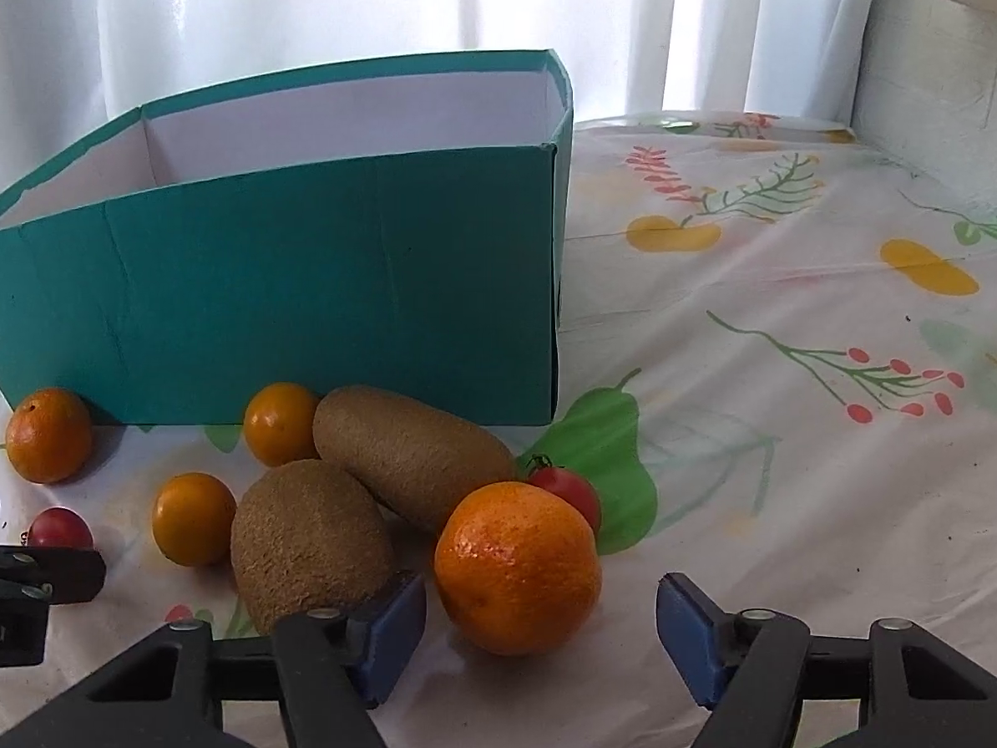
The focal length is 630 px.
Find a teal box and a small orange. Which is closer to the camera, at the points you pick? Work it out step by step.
Teal box: at (322, 229), depth ≈ 18.2 cm
Small orange: at (518, 568), depth ≈ 14.6 cm
Comparison: 14.6 < 18.2
Closer: small orange
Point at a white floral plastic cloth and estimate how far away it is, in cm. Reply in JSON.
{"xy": [842, 399], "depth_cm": 25.5}
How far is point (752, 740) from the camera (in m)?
0.06
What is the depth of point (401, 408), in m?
0.20
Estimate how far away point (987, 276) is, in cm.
35.2
